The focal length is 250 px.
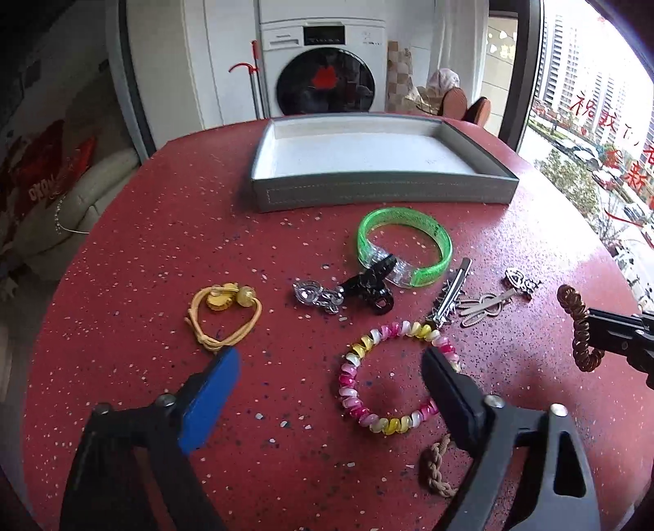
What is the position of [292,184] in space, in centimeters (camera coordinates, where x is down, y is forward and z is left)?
(-8.1, 20.4, 3.2)

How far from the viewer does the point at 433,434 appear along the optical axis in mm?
109

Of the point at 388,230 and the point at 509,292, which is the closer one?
the point at 509,292

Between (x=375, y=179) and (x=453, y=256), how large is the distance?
9.5 centimetres

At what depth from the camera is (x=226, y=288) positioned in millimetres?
162

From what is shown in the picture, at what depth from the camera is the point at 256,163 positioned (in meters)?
0.218

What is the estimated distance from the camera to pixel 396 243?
198mm

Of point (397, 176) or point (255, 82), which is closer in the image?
point (397, 176)

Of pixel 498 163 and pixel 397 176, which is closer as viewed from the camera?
pixel 397 176

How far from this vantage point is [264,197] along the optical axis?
0.212 m

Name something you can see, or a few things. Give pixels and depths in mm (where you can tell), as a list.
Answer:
- black clip (370, 286): 150 mm
- long silver hair clip (448, 296): 159 mm
- grey tray (380, 194): 223 mm
- green translucent bangle (405, 251)
- yellow cord hair tie (223, 317)
- small silver charm (317, 294): 160 mm

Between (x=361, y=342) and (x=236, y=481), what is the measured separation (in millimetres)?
109

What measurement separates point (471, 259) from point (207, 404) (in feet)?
0.674

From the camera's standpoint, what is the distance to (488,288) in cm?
16.7

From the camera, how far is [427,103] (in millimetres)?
846

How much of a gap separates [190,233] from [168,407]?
7.64 inches

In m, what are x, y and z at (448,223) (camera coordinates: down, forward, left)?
(-0.053, 0.214, -0.111)

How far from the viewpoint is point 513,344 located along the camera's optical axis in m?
0.137
